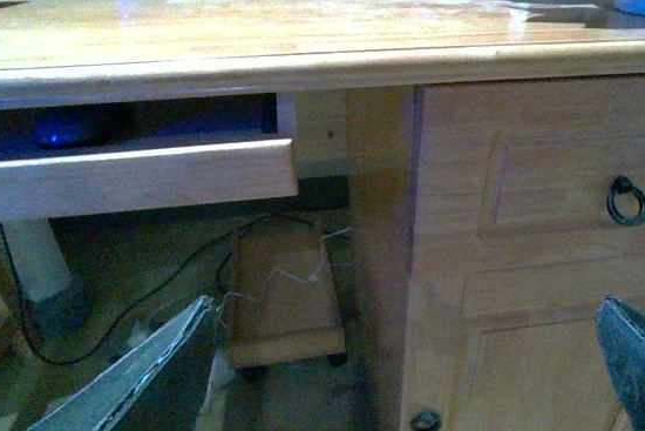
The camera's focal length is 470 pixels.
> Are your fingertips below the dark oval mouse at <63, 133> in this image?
Yes.
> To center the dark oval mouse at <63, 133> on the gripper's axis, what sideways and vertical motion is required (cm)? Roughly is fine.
Move 22 cm left and 5 cm down.
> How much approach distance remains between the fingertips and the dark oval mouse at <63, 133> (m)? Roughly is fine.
About 0.24 m, forward only.
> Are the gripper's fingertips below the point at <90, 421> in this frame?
No.
